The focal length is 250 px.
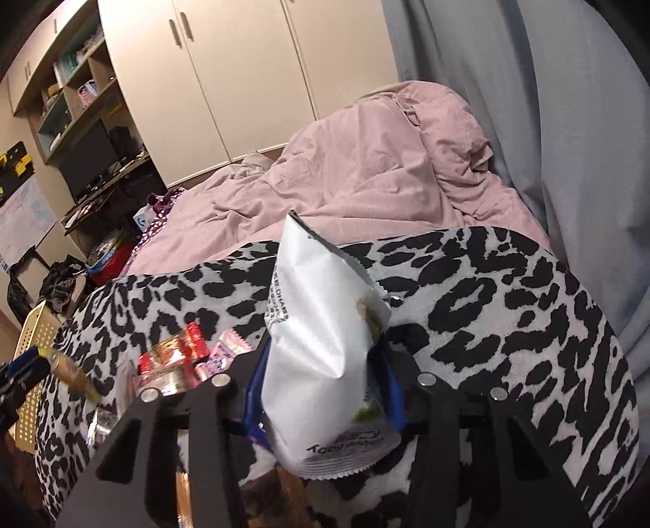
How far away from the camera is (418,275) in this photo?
0.173 m

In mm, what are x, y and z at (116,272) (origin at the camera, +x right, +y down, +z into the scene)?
(-1436, 33, 1284)

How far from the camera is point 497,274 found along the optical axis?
6.12 inches

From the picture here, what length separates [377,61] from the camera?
75.2cm

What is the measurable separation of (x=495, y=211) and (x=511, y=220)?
0.068 meters

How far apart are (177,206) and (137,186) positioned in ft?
1.781

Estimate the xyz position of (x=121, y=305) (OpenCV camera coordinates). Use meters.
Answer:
(-0.242, 0.045, 0.222)

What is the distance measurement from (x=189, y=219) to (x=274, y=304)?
0.726 m

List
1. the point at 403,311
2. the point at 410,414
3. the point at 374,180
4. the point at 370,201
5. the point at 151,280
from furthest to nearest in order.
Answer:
the point at 374,180 > the point at 370,201 > the point at 151,280 > the point at 403,311 > the point at 410,414

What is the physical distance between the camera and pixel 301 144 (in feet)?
2.331

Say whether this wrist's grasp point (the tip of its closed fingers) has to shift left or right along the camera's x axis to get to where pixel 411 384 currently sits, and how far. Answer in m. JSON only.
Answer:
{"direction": "right", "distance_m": 0.028}

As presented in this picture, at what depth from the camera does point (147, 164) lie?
3.774 ft

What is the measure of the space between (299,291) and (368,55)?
1.103 metres

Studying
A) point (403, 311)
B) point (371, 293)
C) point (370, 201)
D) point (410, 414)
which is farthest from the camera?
point (370, 201)

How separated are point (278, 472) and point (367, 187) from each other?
49.6 cm

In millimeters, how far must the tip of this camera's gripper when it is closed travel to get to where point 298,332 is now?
48

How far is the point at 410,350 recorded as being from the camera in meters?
0.138

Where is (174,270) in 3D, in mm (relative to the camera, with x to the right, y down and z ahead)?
(-347, 6, 506)

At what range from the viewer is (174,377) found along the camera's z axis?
13.2cm

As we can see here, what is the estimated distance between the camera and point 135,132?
1245mm

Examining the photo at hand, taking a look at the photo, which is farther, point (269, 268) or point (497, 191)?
point (497, 191)

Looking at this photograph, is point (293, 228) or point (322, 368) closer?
point (322, 368)

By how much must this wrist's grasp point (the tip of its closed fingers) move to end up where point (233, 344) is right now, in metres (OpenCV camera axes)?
(-0.062, 0.015, 0.025)

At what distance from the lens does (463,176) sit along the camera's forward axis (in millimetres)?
541

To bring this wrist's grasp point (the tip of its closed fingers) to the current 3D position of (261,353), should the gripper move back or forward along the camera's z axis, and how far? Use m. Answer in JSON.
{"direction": "back", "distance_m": 0.037}

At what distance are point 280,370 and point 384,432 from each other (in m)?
0.045
